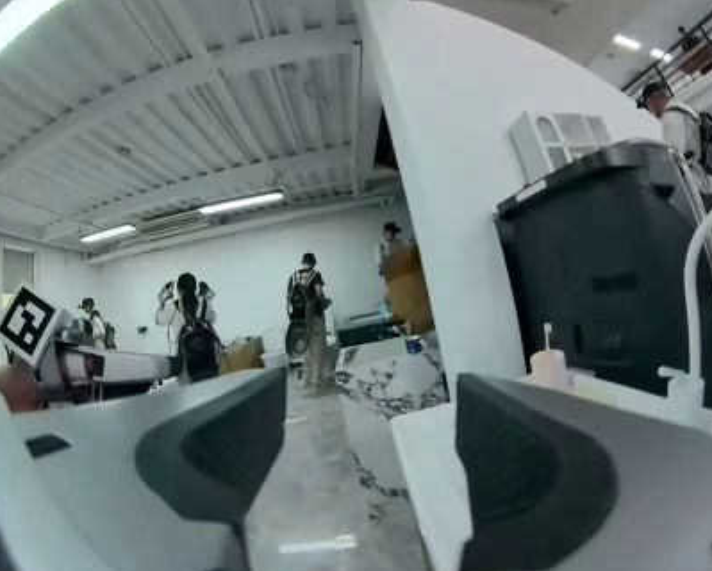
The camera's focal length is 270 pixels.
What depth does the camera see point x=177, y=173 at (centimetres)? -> 277.0 centimetres
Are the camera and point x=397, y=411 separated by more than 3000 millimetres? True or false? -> false
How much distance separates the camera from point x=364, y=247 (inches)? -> 165.1 inches
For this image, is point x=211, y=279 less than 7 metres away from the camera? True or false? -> true
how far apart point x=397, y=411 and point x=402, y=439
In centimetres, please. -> 64.0 centimetres
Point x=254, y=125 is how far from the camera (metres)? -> 2.244 metres
